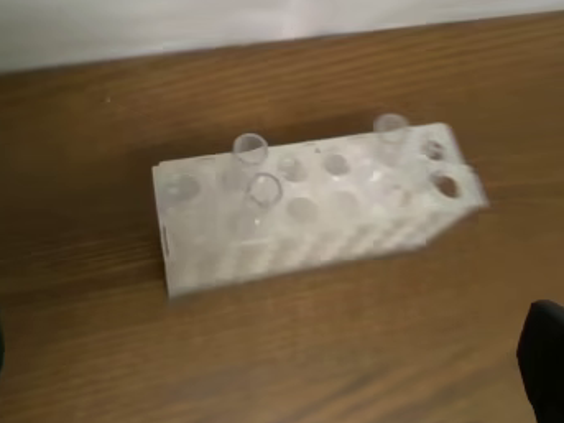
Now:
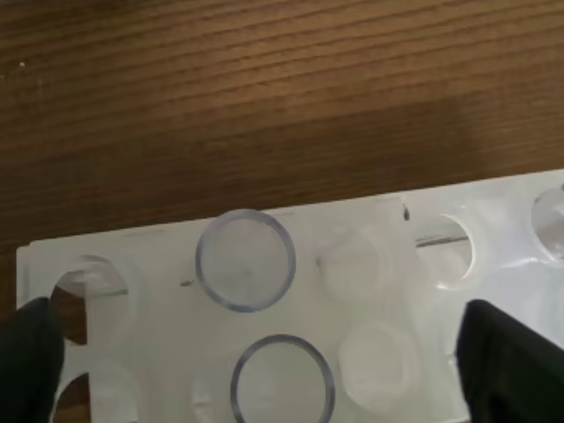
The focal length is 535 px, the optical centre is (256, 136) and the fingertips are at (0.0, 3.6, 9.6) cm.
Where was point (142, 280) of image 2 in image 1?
[205, 180]
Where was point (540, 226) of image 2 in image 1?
[379, 159]
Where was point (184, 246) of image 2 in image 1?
[221, 165]
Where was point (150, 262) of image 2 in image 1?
[208, 172]
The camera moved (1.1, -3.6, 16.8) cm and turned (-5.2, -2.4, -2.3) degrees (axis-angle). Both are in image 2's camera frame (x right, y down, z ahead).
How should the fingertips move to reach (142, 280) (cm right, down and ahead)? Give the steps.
Match in image 1: (205, 180)
Lens distortion: small
With the camera's turn undone = (205, 180) rotated by (5.2, 2.4, 2.3) degrees = (227, 130)
Parallax in y = 130 - 280 = -150 px
Pixels from centre = 130 - 136 = -6 px
Depth = (focal length × move down - pixels from centre × move ahead) / parallax = (535 × (-3.6) - (-6) × 16.8) / (-150) = (-1926 - (-100.8)) / (-150) = -1825.2 / (-150) = 12.2 cm
Right of the camera = (x - centre x) × depth / focal length = (142 - 256) × 12.2 / 535 = -2.6 cm
Down from the camera = (y - centre y) × depth / focal length = (280 - 136) × 12.2 / 535 = 3.3 cm
Offset = (right, down, depth) - fingertips = (-2.6, 3.3, 12.2) - (0.0, 3.6, 9.6) = (-2.6, -0.3, 2.6) cm
Would closing now pinch that exact spot? no
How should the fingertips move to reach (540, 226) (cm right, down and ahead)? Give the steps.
Match in image 1: (379, 159)
Lens distortion: small
With the camera's turn undone = (379, 159) rotated by (5.2, 2.4, 2.3) degrees = (403, 116)
Parallax in x = 403 - 540 = -137 px
Pixels from centre = 403 - 256 = 147 px
Depth = (focal length × move right - pixels from centre × move ahead) / parallax = (535 × 1.1 - 147 × 16.8) / (-137) = (588.5 - 2469.6) / (-137) = -1881.1 / (-137) = 13.7 cm
Right of the camera = (x - centre x) × depth / focal length = (540 - 256) × 13.7 / 535 = 7.3 cm
Down from the camera = (y - centre y) × depth / focal length = (226 - 136) × 13.7 / 535 = 2.3 cm
Offset = (right, down, depth) - fingertips = (7.3, 2.3, 13.7) - (0.0, 3.6, 9.6) = (7.3, -1.3, 4.1) cm
Would closing now pinch that exact spot? no
